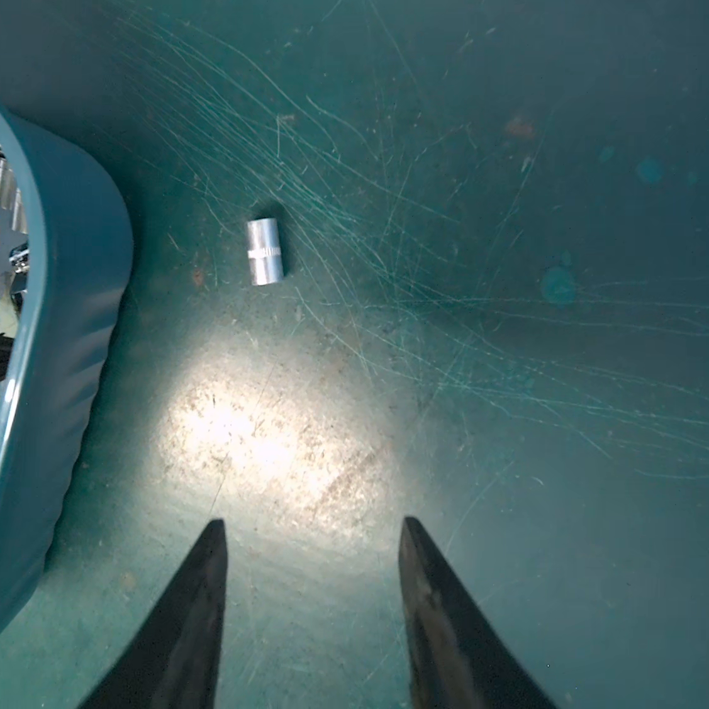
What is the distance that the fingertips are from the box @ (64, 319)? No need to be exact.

about 10 centimetres

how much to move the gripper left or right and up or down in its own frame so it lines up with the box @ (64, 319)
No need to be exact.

left: 8 centimetres; up: 3 centimetres

